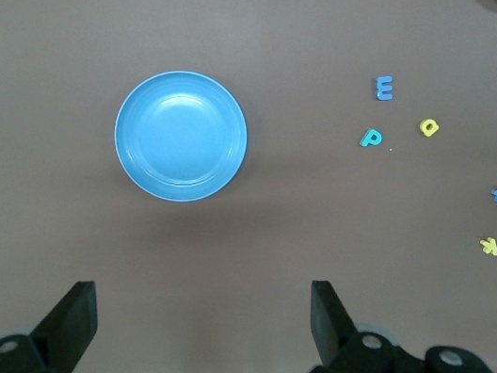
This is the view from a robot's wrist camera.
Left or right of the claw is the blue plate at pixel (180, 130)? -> left
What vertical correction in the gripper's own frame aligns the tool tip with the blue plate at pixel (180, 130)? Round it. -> up: 0.06 m
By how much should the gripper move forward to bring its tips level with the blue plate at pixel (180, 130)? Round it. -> 0.41 m
